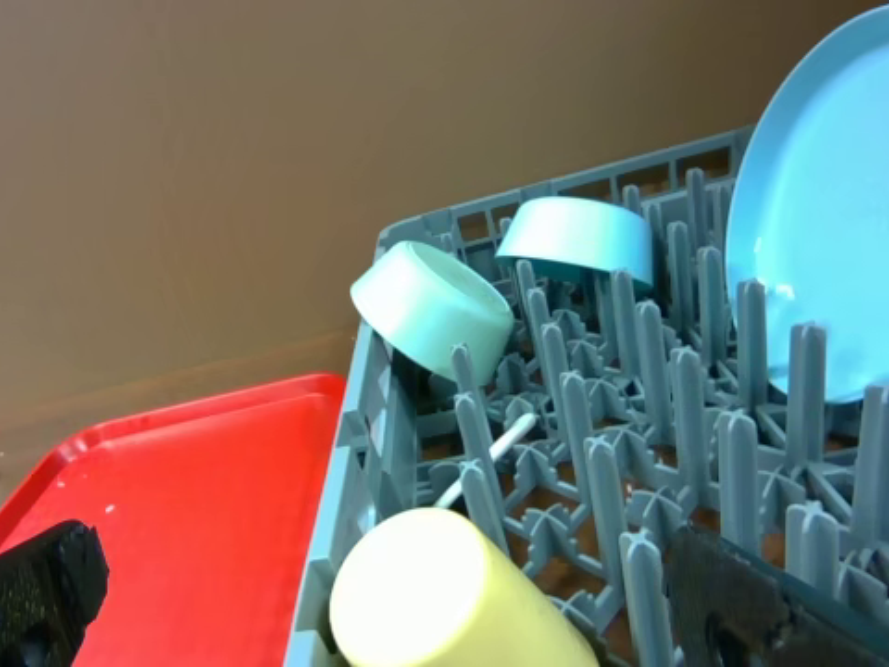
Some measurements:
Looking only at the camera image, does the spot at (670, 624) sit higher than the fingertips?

no

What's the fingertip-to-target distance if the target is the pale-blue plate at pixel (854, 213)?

34 cm

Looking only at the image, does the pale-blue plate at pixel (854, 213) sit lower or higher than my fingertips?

higher

